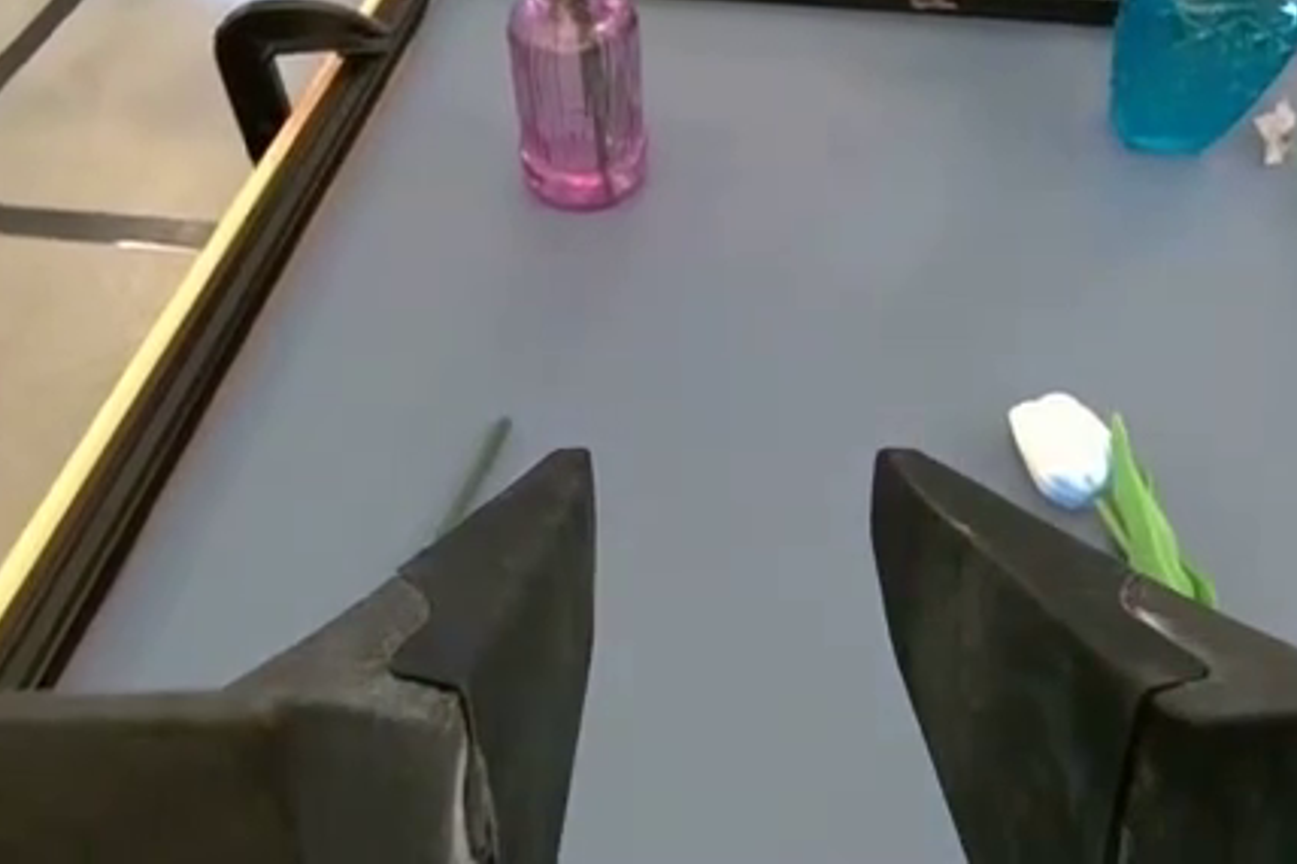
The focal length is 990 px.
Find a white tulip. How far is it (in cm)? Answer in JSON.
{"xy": [1062, 438], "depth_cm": 36.8}
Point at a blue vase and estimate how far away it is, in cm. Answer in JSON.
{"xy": [1216, 13], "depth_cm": 44.9}
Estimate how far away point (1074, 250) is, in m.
0.471
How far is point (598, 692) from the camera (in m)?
0.336
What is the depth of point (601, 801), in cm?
31.2
